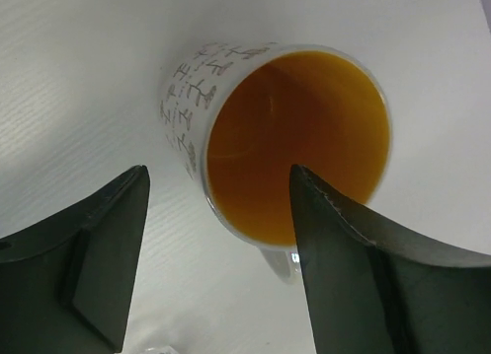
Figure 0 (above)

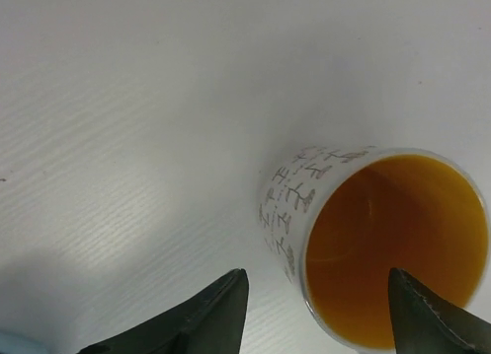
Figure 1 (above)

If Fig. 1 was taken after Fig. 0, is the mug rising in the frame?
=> no
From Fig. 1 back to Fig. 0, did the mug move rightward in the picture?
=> no
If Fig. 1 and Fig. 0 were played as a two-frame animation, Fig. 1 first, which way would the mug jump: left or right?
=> left
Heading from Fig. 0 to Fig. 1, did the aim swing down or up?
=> up
